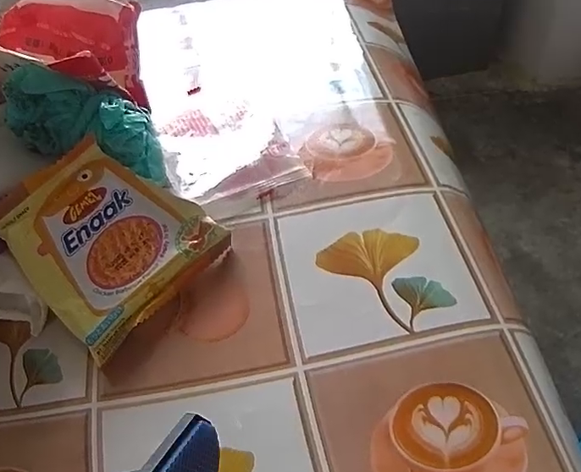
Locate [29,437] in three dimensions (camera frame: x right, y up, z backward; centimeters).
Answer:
(-12.6, -8.5, -20.4)

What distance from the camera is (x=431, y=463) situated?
0.179 metres

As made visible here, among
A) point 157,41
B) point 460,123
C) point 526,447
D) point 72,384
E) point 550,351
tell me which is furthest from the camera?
point 460,123

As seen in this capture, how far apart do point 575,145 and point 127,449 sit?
1.177 meters

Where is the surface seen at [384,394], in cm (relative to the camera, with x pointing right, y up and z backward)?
(3.7, -6.5, -20.3)

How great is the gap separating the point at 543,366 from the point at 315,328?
107 mm

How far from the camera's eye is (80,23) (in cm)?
33.2

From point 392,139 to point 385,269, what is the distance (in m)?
0.110

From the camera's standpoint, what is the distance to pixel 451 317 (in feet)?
0.740

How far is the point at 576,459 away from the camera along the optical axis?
17.3 cm

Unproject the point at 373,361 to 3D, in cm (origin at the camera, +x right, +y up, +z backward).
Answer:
(3.4, -5.3, -21.4)

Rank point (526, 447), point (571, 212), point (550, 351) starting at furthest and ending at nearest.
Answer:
point (571, 212), point (550, 351), point (526, 447)

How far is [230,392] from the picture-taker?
21.2cm

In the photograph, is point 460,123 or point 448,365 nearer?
point 448,365

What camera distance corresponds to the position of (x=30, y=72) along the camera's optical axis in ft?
0.830

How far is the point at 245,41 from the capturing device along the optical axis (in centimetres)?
44.4

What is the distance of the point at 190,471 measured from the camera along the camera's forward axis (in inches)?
3.76

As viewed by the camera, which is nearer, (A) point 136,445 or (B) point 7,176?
(A) point 136,445

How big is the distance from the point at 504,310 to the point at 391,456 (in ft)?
0.307

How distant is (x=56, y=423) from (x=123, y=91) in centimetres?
19.0

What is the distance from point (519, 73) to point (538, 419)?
1.337m

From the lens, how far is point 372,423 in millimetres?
194
